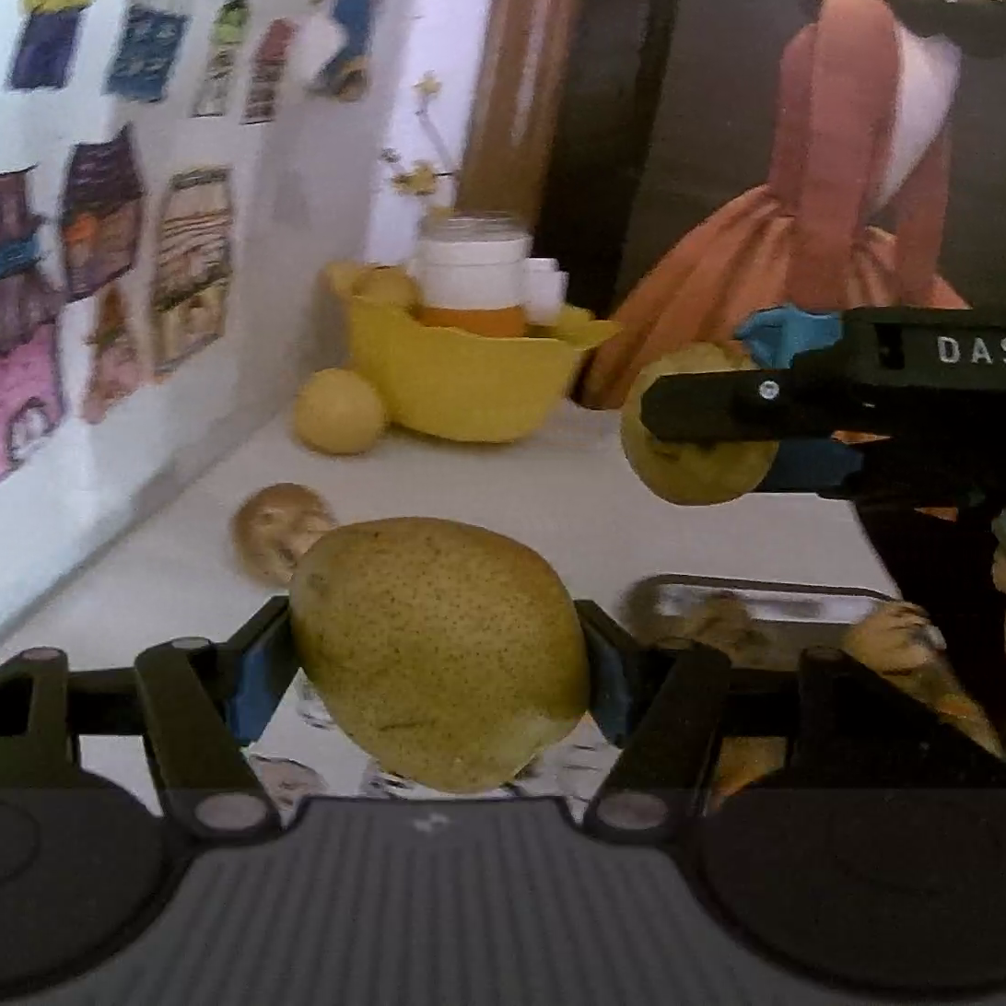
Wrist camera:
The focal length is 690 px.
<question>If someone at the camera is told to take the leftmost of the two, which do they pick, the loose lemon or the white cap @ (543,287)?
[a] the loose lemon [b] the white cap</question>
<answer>[a] the loose lemon</answer>
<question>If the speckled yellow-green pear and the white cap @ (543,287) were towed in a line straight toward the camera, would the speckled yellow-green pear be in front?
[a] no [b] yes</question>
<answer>[b] yes</answer>
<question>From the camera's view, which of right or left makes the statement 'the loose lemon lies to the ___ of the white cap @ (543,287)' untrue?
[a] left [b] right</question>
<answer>[b] right</answer>
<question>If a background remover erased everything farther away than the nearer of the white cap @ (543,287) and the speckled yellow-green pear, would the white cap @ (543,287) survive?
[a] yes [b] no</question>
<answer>[b] no</answer>
